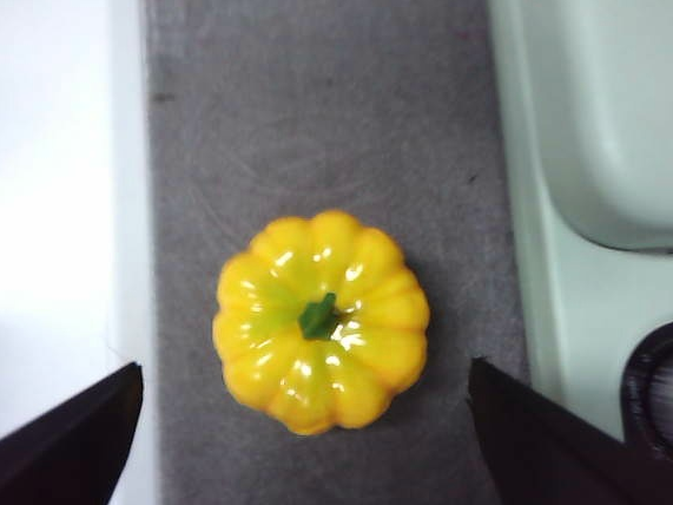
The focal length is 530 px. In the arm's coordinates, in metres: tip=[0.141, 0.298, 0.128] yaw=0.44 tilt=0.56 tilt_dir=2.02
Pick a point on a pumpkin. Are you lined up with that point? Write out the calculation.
Pumpkin: pixel (321, 319)
Where the gripper would land: (308, 371)
Gap right in the picture ≈ 0.004 m
Gap up in the picture ≈ 0.016 m
Picture right, in the arm's axes = (cos(yaw), sin(yaw)) = (cos(0.44), sin(0.44)) = (0.905, 0.426)
Picture up, in the arm's axes = (-sin(yaw), cos(yaw)) = (-0.426, 0.905)
Move = gap right · picture right + gap up · picture up = 0.004 · (0.905, 0.426) + 0.016 · (-0.426, 0.905) = (-0.003, 0.016) m
Target = tip + move = (0.141, 0.298) + (-0.003, 0.016) = (0.138, 0.314) m
Distance to move = √((-0.003)² + 0.016²) = 0.016 m
Lined up (within 0.02 m)? 0.016 < 0.02, so yes
